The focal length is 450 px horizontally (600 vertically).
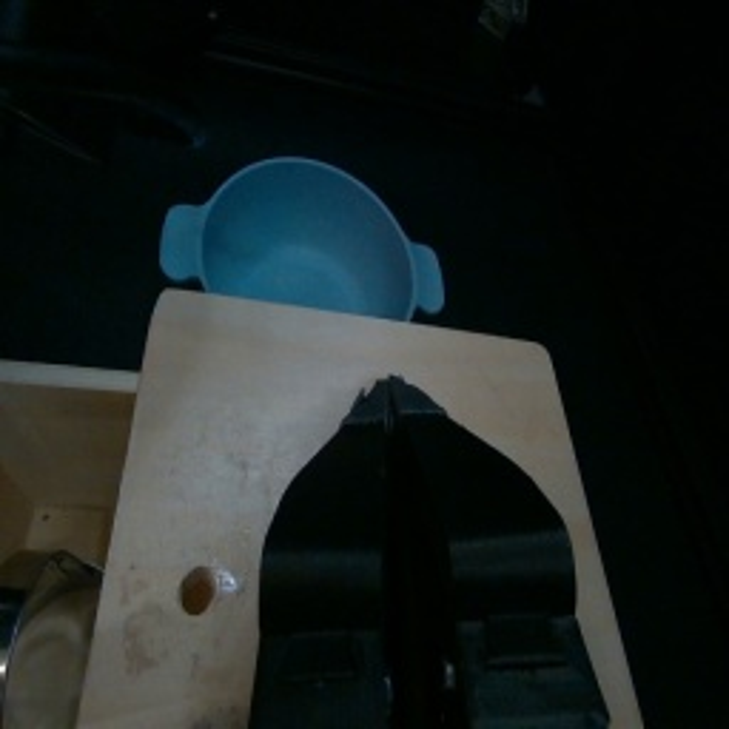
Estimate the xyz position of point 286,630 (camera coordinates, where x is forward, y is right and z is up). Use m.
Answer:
(0.070, -0.012, -0.032)

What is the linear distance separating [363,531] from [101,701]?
0.235 feet

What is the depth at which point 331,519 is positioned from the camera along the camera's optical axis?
0.079 meters

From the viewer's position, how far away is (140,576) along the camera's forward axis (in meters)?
0.109

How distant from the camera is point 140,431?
0.123 meters

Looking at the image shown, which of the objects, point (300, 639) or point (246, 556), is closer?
point (300, 639)

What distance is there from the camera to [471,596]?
0.071 metres

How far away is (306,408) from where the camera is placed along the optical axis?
0.452 feet

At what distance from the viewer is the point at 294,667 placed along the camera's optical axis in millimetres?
67

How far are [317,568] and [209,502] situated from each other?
6.0cm

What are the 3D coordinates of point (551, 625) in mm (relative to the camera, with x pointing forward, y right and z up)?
(71, 30, -31)

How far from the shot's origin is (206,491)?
0.121 meters

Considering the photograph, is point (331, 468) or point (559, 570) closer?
point (559, 570)

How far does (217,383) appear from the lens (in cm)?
13.4

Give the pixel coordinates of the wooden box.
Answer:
(246, 471)

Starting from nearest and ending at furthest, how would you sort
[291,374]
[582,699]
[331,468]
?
[582,699] → [331,468] → [291,374]

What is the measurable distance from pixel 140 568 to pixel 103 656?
0.016 meters
